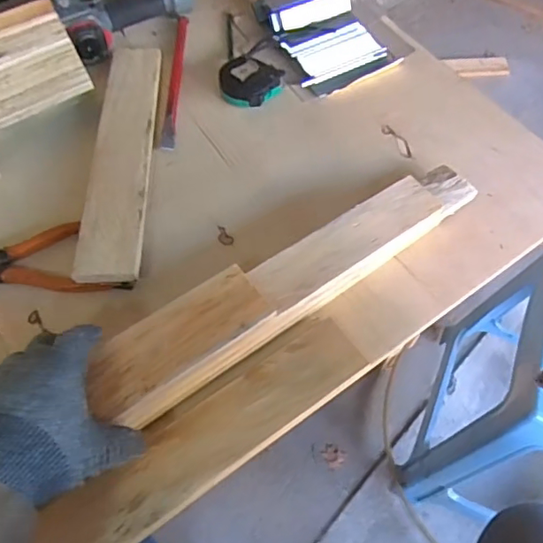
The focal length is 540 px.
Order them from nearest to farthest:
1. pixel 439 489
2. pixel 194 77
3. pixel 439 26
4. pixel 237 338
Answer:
pixel 237 338 → pixel 194 77 → pixel 439 489 → pixel 439 26

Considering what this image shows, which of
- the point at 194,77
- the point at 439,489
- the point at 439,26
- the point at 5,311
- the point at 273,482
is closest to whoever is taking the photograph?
the point at 5,311

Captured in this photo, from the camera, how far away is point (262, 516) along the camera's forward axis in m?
1.007

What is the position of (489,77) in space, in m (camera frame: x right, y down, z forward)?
(0.635, -0.565, 1.570)

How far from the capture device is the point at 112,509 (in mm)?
429

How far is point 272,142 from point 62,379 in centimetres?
39.4

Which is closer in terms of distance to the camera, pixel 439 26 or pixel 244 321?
pixel 244 321

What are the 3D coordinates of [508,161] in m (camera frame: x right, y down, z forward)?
(0.290, -0.135, 0.659)

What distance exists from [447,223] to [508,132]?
0.565 ft

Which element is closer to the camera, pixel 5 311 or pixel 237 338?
pixel 237 338

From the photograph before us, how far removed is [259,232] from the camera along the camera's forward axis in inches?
23.58

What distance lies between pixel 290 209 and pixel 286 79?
0.639ft

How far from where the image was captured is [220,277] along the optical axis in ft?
1.627

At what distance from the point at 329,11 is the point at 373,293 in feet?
1.390

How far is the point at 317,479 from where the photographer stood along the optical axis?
1045mm

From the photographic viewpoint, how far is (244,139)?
0.659 metres

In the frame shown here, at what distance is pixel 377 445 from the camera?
1.074 metres

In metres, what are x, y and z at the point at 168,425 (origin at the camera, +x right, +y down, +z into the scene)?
(-0.090, 0.135, 0.472)

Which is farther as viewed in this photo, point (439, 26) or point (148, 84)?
point (439, 26)

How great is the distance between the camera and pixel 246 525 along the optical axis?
993mm

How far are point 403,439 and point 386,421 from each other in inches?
1.99

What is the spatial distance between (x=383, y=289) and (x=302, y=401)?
0.149m

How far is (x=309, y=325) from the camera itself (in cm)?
52.3
